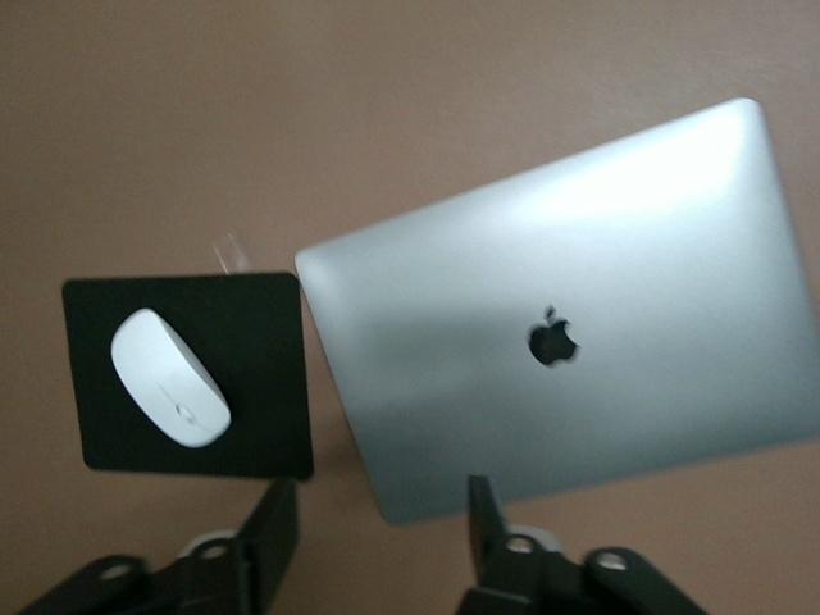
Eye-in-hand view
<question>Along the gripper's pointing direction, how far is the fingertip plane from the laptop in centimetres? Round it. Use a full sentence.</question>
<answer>Projected onto the approach axis, the distance from the fingertips to the laptop comes to 16 cm.</answer>
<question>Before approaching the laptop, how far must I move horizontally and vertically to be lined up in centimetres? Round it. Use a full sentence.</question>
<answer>For the TCP to aim directly at the laptop, the required in-plane correction is 11 cm to the right and 4 cm up.</answer>
